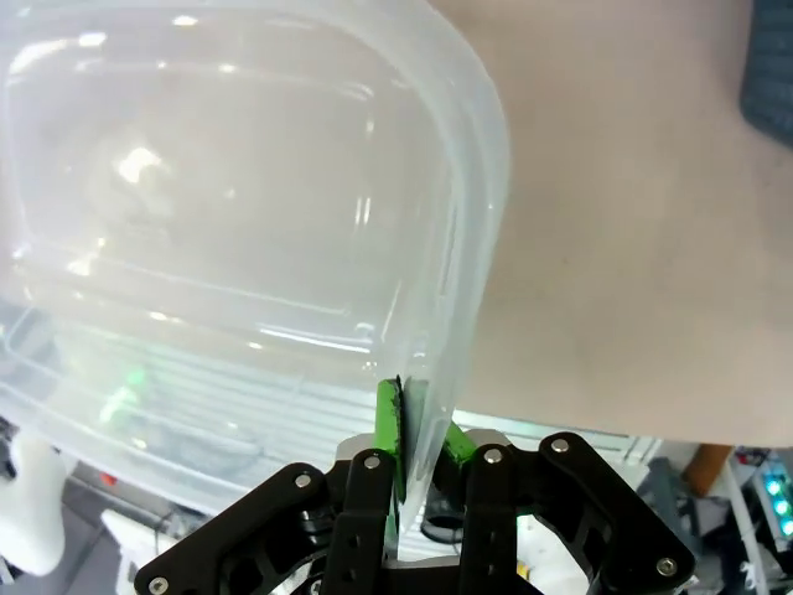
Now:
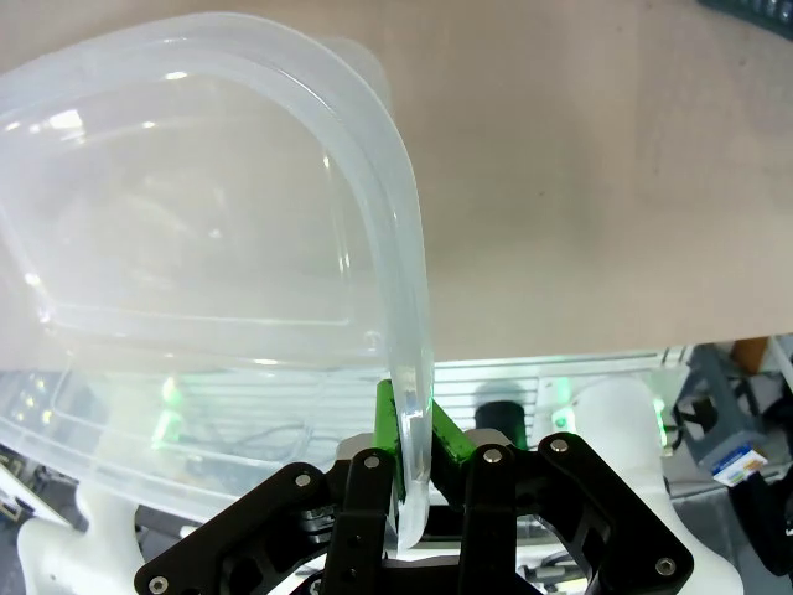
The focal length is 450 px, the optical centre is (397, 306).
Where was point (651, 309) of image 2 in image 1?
[635, 396]
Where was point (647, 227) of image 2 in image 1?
[651, 316]
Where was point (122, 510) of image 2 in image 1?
[56, 471]
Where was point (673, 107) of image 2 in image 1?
[701, 210]
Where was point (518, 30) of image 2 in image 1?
[586, 108]
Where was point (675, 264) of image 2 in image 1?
[668, 357]
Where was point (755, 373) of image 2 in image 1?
[702, 496]
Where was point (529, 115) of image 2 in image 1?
[575, 187]
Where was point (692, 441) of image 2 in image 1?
hidden
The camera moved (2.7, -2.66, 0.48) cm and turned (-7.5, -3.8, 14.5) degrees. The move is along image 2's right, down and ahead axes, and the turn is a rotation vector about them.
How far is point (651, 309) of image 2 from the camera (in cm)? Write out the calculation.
Same point in image 1: (635, 396)
Lens distortion: too large to triangulate
Estimated depth ≈ 34.1 cm
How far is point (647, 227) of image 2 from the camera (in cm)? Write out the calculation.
Same point in image 1: (651, 316)
Lens distortion: too large to triangulate
Estimated depth ≈ 29.3 cm
